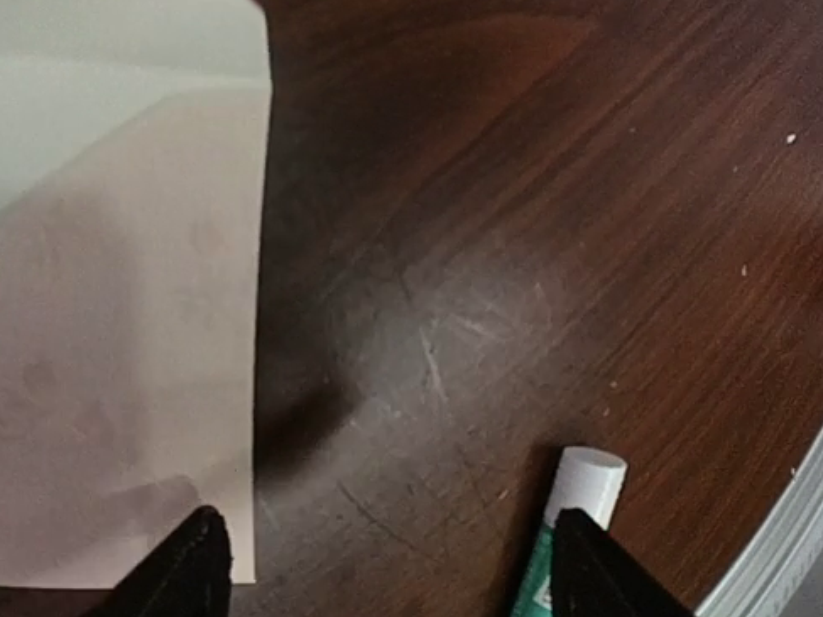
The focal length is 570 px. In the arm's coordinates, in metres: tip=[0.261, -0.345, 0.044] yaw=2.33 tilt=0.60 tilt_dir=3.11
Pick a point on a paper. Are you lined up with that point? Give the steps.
Paper: at (49, 71)
Going straight down, the gripper lands at: (325, 471)
Offset right in the image: about -0.060 m
Offset up in the image: about 0.086 m
Image right, in the arm's axes = (cos(yaw), sin(yaw)) = (cos(2.33), sin(2.33)) = (-0.688, 0.725)
Image up, in the arm's axes = (-sin(yaw), cos(yaw)) = (-0.725, -0.688)
Move = offset right * image right + offset up * image up = -0.060 * (-0.688, 0.725) + 0.086 * (-0.725, -0.688) = (-0.021, -0.103) m
Target = tip + move = (0.261, -0.345) + (-0.021, -0.103) = (0.240, -0.448) m
Distance to move = sqrt((-0.021)^2 + (-0.103)^2) = 0.105 m
Lined up (within 0.02 m)? 0.105 >= 0.02, so no
